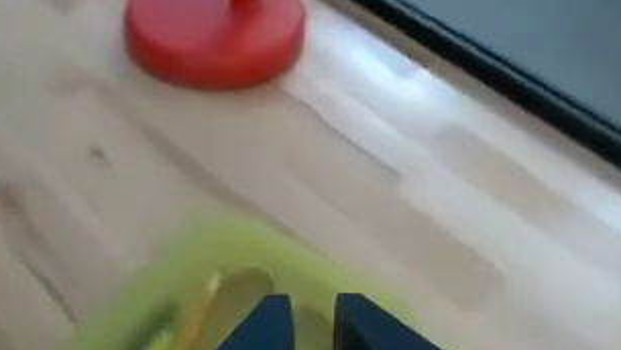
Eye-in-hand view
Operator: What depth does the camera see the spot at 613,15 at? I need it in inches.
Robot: The depth is 94.1 inches.
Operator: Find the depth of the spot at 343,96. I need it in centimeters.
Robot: Looks like 52.5 centimeters.
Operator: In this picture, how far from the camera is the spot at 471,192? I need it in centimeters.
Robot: Its depth is about 46.7 centimeters.
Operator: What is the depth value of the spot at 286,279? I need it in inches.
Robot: About 15.8 inches.
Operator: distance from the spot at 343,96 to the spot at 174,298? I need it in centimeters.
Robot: That's roughly 22.0 centimeters.
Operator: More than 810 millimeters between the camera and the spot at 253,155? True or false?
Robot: false
